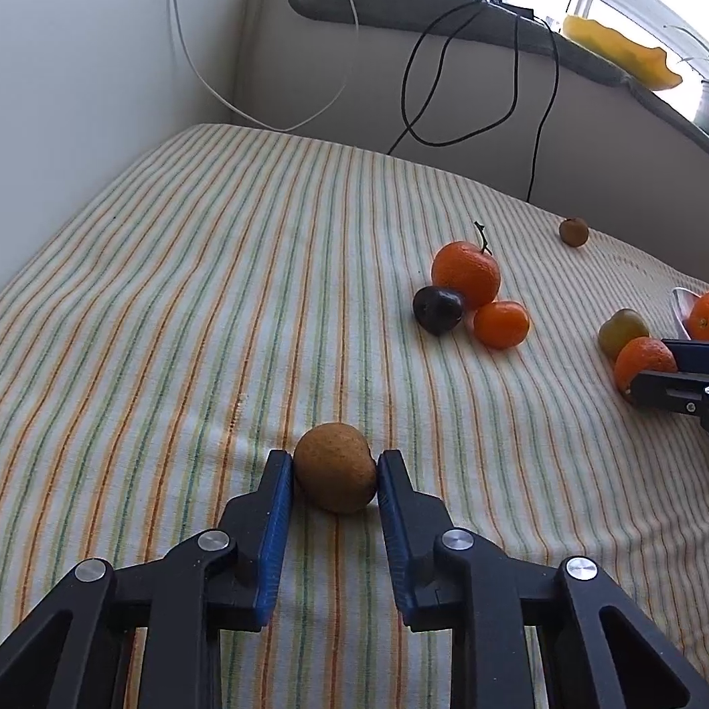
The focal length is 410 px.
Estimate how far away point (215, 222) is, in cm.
21.3
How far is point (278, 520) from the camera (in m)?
0.089
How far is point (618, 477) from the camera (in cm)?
14.6
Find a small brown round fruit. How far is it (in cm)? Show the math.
Location: (335, 477)
Opposite edges: (329, 422), (340, 514)
Span in pixels = √((340 − 329)² + (514 − 422)²) = 93 px
Real span ≈ 2.7 cm
Depth = focal length × real span ÷ span in pixels = 410 × 2.7 ÷ 93 = 11.9 cm
